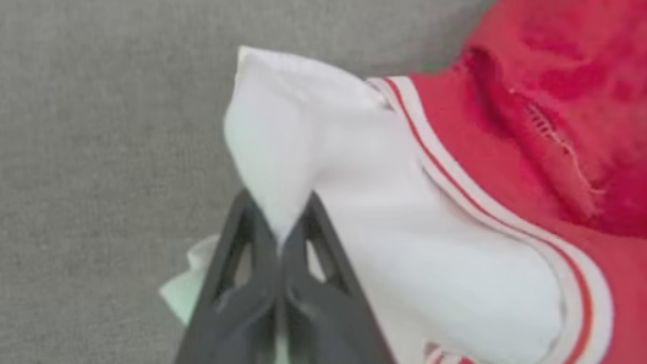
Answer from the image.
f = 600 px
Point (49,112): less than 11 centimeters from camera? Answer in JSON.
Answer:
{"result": false}
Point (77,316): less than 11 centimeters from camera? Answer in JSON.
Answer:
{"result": false}
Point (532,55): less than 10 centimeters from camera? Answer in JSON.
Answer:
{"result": false}
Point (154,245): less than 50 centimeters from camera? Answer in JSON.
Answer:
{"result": true}
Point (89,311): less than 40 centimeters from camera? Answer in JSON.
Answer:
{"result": true}
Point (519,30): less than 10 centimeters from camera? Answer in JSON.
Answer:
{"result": false}
